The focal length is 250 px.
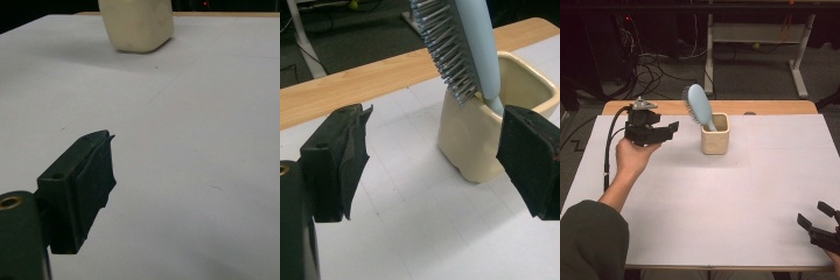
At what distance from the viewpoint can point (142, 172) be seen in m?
0.187

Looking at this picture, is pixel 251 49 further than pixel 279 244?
Yes

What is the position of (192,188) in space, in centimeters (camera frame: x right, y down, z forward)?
(3.5, 3.2, 16.5)

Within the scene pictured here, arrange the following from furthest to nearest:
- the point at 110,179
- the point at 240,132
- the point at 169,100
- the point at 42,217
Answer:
the point at 169,100, the point at 240,132, the point at 110,179, the point at 42,217

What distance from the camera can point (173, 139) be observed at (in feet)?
0.676

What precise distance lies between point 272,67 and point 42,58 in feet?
1.134

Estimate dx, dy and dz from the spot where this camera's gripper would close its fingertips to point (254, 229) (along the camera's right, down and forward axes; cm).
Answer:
(3.9, 4.2, 2.4)

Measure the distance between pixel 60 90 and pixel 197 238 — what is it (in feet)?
0.825

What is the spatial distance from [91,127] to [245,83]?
158mm

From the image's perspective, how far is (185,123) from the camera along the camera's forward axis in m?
0.218

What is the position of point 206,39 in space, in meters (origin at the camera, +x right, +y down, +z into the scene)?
(0.097, -0.146, 0.355)

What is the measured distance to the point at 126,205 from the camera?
16.8 cm

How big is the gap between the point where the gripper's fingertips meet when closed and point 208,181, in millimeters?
63

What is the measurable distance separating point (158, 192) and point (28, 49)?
426 mm

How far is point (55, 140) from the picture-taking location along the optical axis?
0.243 metres

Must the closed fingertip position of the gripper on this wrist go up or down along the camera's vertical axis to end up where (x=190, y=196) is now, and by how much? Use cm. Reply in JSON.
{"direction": "down", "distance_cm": 2.8}

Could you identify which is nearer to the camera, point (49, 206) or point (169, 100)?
point (49, 206)

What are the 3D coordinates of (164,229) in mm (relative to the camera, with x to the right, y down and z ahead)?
(14, 53, 148)

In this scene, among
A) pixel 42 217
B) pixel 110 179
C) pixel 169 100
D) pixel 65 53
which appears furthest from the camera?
pixel 65 53

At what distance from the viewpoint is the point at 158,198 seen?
166 millimetres

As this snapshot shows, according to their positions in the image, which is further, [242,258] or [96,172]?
[242,258]

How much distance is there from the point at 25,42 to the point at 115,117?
0.378 m

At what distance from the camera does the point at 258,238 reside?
129 mm

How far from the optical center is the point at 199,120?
0.709 ft

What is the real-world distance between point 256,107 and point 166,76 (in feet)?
0.386

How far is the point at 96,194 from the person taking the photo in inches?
3.44

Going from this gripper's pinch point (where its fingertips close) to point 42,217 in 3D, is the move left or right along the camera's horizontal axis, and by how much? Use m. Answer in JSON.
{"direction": "left", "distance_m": 0.051}
